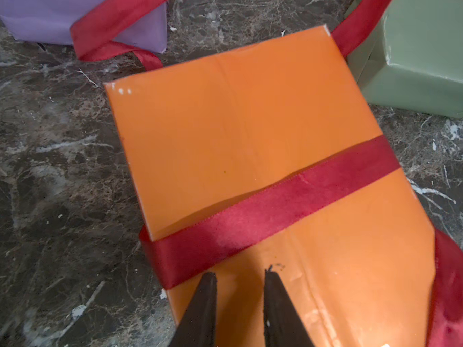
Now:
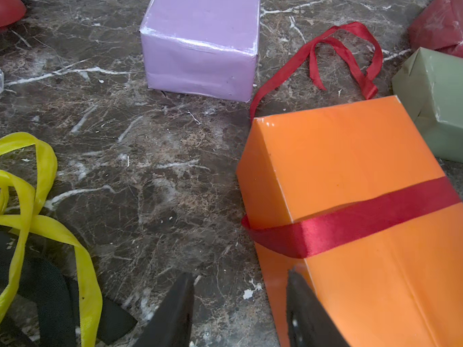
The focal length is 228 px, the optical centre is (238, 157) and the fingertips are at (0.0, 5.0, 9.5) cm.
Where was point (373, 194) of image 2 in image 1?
[277, 177]
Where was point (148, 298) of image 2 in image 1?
[34, 320]
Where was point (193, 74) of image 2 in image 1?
[68, 15]
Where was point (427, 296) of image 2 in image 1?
[341, 303]
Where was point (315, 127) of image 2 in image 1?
[199, 87]
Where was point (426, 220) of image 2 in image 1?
[351, 200]
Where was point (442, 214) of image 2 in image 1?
[373, 189]
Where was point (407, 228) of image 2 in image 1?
[323, 216]
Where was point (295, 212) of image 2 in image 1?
[155, 223]
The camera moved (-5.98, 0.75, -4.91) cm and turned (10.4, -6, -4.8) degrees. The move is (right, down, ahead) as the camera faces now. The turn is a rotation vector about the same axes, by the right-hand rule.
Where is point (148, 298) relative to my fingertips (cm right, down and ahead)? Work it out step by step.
Match in image 1: (34, 320)
Lens distortion: small
With the camera's turn undone = (34, 320) rotated by (-10.4, 6, 4.8) degrees = (33, 353)
Disparity in x = 33 − 148 = -115 px
Pixels from centre = 33 − 238 = -205 px
Depth = (focal length × move right − pixels from centre × move ahead) ÷ disparity = (228 × (-5.98) − (-205) × (-4.91)) ÷ (-115) = (-1363.44 − 1006.55) ÷ (-115) = -2369.99 ÷ (-115) = 20.6 cm
Right of the camera ≈ -8.2 cm
Down from the camera ≈ 12.0 cm
Offset = (right, down, depth) − fingertips = (-8.2, 12.0, 20.6) − (0.0, 5.0, 9.5) = (-8.2, 7.0, 11.1) cm
Between the fingers? no
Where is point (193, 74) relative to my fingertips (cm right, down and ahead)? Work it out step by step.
Match in image 1: (68, 15)
Lens distortion: small
With the camera's turn undone = (68, 15) rotated by (-10.4, 6, 4.8) degrees = (124, 63)
Disparity in x = 124 − 193 = -69 px
Pixels from centre = 124 − 238 = -114 px
Depth = (focal length × move right − pixels from centre × move ahead) ÷ disparity = (228 × (-5.98) − (-114) × (-4.91)) ÷ (-69) = (-1363.44 − 559.74) ÷ (-69) = -1923.18 ÷ (-69) = 27.9 cm
Right of the camera ≈ -5.5 cm
Down from the camera ≈ -9.5 cm
Offset = (right, down, depth) − fingertips = (-5.5, -9.5, 27.9) − (0.0, 5.0, 9.5) = (-5.5, -14.5, 18.4) cm
Between the fingers? no
